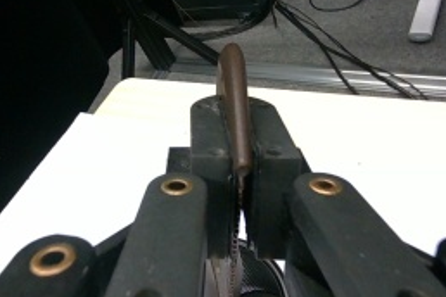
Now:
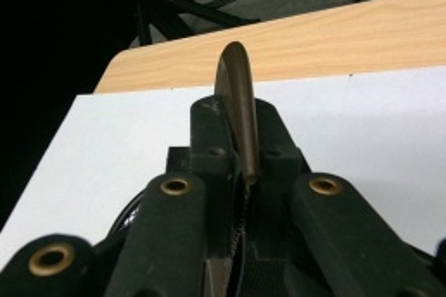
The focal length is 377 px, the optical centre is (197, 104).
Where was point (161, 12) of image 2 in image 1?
[149, 33]
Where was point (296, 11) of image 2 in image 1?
[277, 62]
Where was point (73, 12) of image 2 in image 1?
[63, 14]
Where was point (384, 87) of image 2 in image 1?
[386, 180]
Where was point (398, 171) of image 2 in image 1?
hidden
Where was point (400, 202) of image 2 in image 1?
hidden
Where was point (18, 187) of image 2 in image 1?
out of view
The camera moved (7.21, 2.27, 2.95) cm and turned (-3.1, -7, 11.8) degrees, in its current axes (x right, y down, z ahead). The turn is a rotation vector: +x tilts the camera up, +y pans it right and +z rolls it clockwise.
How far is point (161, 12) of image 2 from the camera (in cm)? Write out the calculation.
Match in image 1: (149, 33)
Lens distortion: small
With the camera's turn undone = (149, 33) rotated by (3.1, 7, -11.8) degrees = (179, 19)
Shift in x = 179 - 161 = 18 px
Pixels from centre = 179 - 197 = -18 px
Depth = (focal length · move right - pixels from centre · move ahead) / shift = (377 · 7.21 - (-18) · 2.95) / 18 = (2718.17 - (-53.1)) / 18 = 2771.27 / 18 = 154.0 cm
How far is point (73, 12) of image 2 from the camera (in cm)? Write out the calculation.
Match in image 1: (63, 14)
Lens distortion: small
With the camera's turn undone = (63, 14) rotated by (3.1, 7, -11.8) degrees = (94, 20)
Shift in x = 94 - 73 = 21 px
Pixels from centre = 94 - 197 = -103 px
Depth = (focal length · move right - pixels from centre · move ahead) / shift = (377 · 7.21 - (-103) · 2.95) / 21 = (2718.17 - (-303.85)) / 21 = 3022.02 / 21 = 143.9 cm
